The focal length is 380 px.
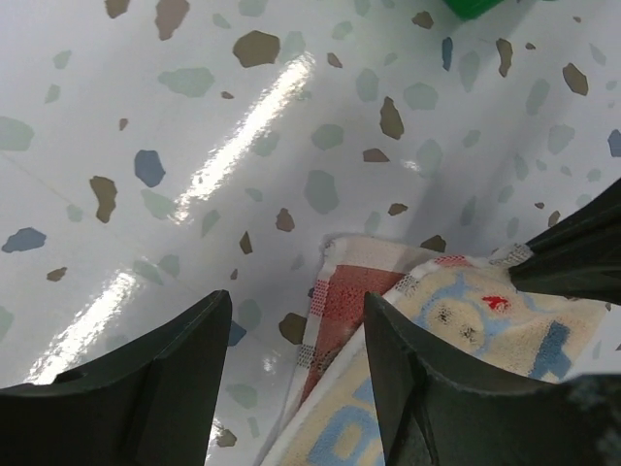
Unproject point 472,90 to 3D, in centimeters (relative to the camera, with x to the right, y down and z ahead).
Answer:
(8.0, -7.5, 19.4)

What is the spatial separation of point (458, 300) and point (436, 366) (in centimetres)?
11.3

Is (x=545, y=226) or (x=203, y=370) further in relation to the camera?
(x=545, y=226)

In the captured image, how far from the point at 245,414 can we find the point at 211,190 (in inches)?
4.13

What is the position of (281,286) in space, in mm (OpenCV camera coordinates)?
(-16, 24, 177)

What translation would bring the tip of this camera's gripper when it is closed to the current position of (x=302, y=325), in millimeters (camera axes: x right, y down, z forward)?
(1, 18, 33)

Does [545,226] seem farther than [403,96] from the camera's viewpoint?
Yes

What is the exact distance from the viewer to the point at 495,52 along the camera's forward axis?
195 millimetres

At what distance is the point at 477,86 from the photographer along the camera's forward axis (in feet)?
0.64

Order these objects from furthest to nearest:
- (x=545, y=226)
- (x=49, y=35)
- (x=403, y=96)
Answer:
(x=545, y=226) → (x=403, y=96) → (x=49, y=35)

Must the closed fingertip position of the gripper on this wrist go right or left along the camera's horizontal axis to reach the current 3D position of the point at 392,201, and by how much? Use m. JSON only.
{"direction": "right", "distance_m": 0.046}

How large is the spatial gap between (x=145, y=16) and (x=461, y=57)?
0.491ft

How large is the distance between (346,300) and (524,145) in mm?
128

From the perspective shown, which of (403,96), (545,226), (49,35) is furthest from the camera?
(545,226)

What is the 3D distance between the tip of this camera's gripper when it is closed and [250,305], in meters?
0.04

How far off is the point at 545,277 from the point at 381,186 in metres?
0.08

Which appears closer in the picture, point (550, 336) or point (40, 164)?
point (40, 164)

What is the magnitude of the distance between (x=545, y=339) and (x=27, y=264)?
9.48 inches

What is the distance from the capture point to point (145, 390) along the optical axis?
0.239ft

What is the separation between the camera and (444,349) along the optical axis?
0.287ft

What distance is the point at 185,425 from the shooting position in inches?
3.75

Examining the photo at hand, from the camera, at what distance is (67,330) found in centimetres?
15.8

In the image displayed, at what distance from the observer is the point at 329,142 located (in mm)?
178

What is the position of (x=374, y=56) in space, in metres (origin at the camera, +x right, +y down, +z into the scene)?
(0.028, -0.086, 0.181)

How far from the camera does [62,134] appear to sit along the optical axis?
0.15 metres

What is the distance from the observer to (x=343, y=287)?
0.600 ft

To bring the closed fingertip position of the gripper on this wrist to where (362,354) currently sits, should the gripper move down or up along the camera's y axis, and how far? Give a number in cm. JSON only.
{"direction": "down", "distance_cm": 3.3}
